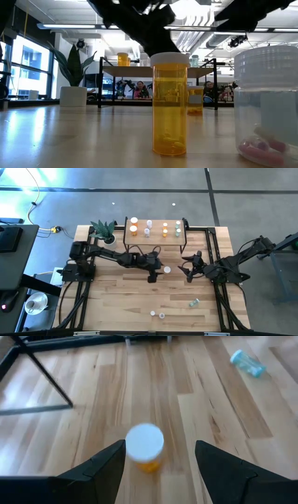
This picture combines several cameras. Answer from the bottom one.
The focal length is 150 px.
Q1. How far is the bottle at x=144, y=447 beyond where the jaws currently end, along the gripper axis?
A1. For the fingertips to be even with the bottle at x=144, y=447, the arm must advance 0.052 meters.

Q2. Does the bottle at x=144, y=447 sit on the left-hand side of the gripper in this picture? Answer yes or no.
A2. yes

